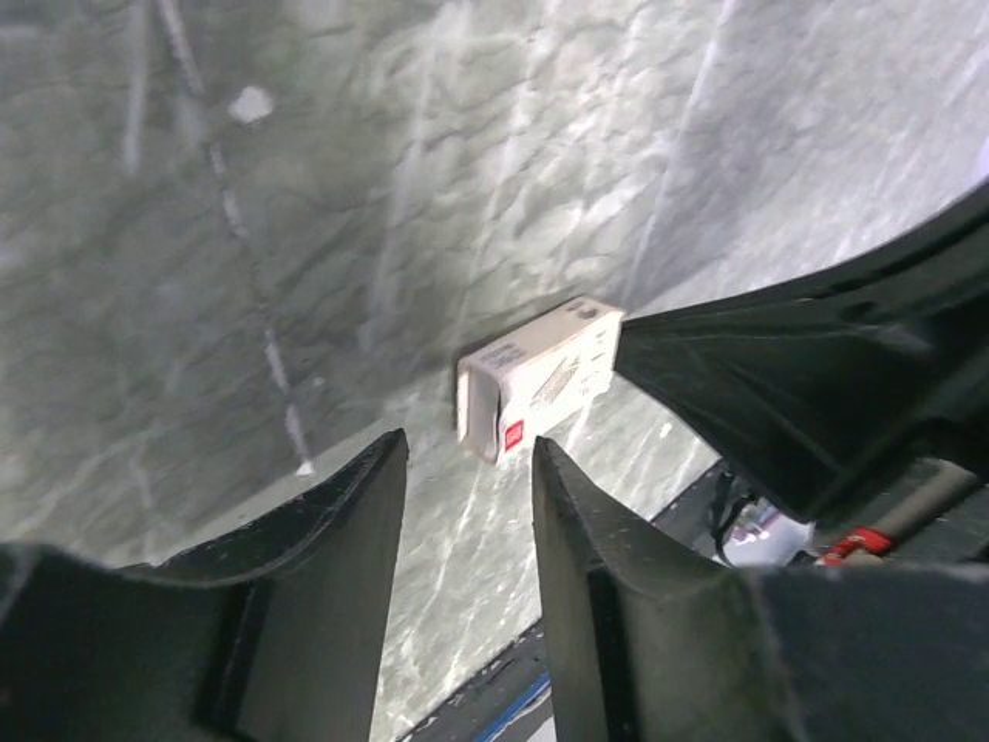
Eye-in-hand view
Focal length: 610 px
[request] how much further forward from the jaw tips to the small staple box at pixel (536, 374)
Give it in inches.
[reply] About 1.1 inches.
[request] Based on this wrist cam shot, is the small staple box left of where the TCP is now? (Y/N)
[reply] N.
